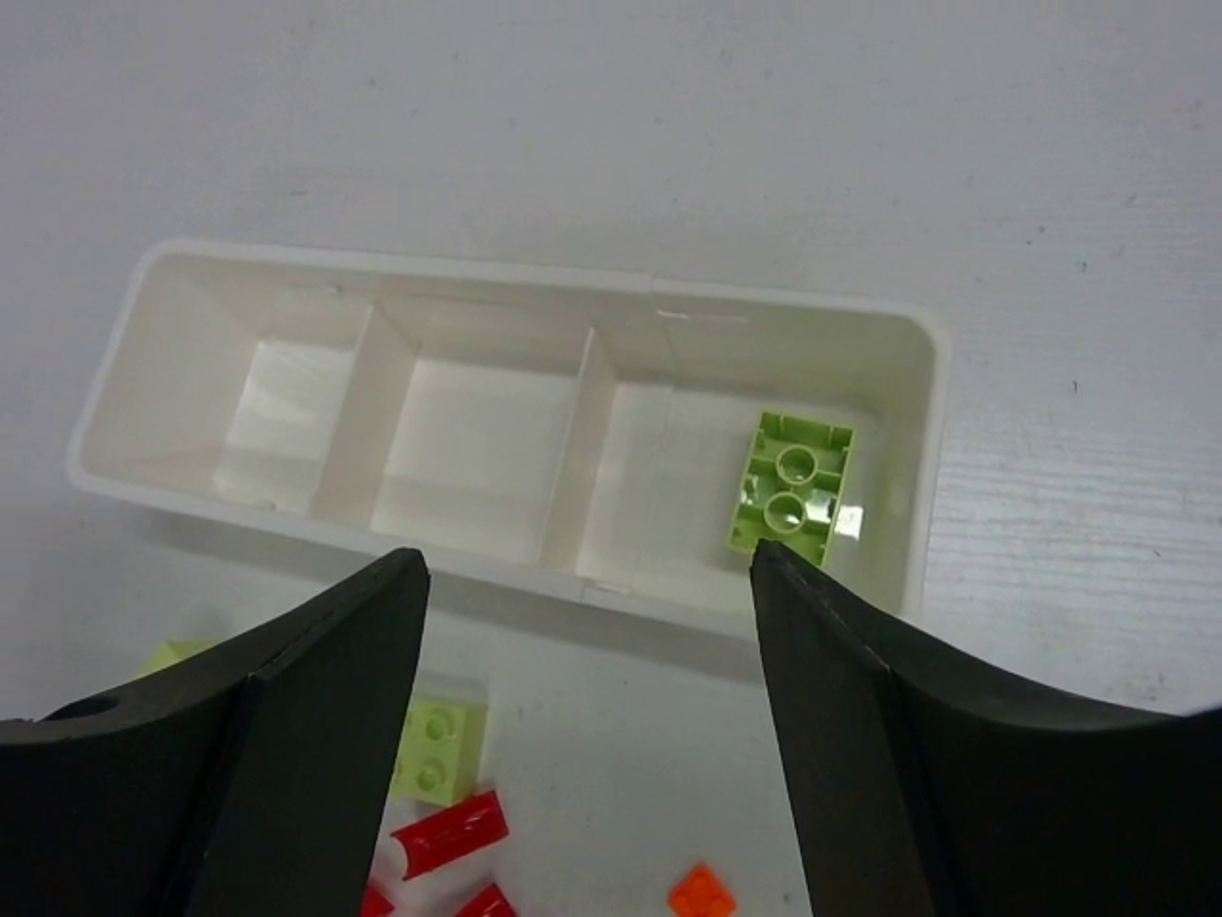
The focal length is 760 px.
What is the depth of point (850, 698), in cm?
8.7
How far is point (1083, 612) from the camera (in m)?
0.231
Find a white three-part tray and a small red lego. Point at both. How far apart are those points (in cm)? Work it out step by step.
White three-part tray: at (541, 428), depth: about 28.7 cm
Small red lego: at (468, 826), depth: about 25.0 cm
Offset in the image plane: about 13.6 cm
Depth offset = 28.7 - 25.0 = 3.7 cm
Straight-line distance = sqrt(offset in the image plane^2 + depth offset^2) = sqrt(13.6^2 + 3.7^2) = 14.1 cm
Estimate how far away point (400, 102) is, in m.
0.352
